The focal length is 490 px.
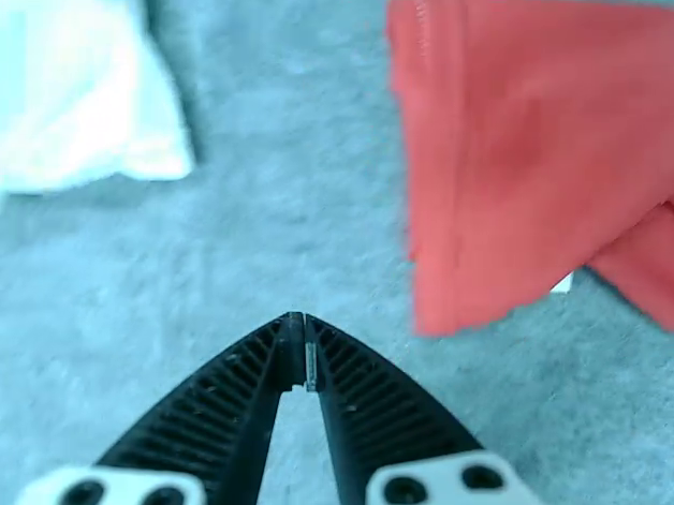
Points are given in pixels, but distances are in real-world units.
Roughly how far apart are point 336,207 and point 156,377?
0.413 ft

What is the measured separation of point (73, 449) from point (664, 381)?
0.31m

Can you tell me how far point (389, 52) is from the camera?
0.690 feet

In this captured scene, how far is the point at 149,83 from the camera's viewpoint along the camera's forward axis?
0.18 m

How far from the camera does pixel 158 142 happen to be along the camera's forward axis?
0.19 m

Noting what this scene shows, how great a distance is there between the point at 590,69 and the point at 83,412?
0.954ft

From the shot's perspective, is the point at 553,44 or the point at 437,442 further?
the point at 553,44

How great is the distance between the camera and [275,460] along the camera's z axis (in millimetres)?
261

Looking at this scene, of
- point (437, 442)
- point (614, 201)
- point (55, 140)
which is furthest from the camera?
point (614, 201)

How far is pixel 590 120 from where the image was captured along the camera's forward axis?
218mm

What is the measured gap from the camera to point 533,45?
0.689 ft

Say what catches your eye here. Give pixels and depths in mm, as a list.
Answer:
- red shirt (507, 166): 223 mm
- white shirt (67, 91): 183 mm

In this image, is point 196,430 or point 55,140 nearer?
point 196,430

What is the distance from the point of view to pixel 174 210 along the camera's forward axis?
223mm

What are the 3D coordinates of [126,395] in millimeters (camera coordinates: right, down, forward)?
(-108, 73, 249)

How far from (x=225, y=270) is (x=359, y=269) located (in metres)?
0.06

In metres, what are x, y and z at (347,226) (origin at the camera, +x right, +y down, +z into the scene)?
(0.005, -0.012, 0.229)

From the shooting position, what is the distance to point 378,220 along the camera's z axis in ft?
0.75
